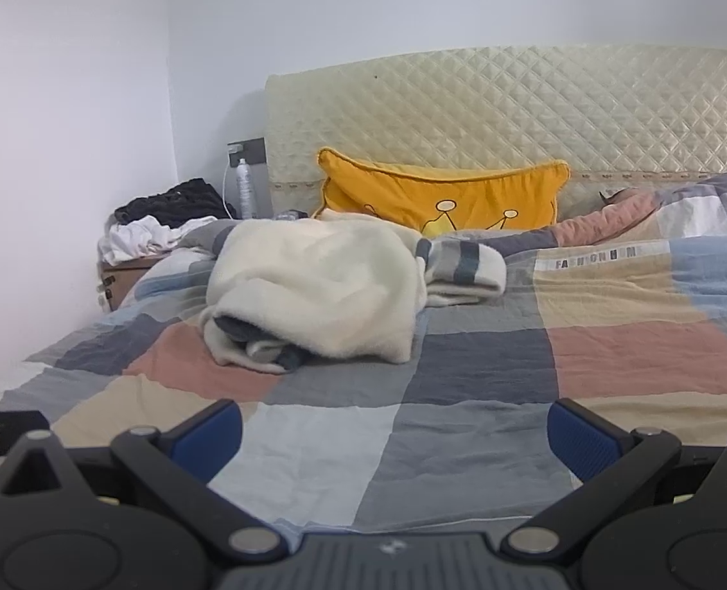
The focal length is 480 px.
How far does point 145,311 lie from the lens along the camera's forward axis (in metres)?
0.854

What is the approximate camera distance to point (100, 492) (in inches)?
3.08

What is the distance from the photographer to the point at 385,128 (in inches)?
50.93

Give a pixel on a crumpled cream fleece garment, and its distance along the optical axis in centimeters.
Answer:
(323, 284), 69.7 centimeters

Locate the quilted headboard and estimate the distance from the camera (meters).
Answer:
(580, 110), 1.090 meters

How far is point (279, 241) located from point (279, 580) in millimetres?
922

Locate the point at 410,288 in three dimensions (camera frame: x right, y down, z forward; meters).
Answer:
(0.064, -0.009, 0.661)

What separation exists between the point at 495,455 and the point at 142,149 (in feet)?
5.360

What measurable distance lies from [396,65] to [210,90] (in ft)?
2.443

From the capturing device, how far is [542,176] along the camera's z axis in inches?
42.19

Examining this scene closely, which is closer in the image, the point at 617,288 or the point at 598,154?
the point at 617,288

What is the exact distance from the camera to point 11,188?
1.055 meters

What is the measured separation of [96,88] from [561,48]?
143.5 centimetres

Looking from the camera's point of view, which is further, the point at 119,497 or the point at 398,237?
the point at 398,237

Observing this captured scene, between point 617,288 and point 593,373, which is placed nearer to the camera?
point 593,373

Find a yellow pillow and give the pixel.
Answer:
(440, 197)

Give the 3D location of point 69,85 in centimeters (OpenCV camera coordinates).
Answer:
(-94.0, -65.0, 119.2)

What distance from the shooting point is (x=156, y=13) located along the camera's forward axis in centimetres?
148.9

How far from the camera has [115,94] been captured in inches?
54.60

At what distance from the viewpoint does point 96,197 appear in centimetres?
137.4

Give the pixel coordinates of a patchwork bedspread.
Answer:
(612, 355)
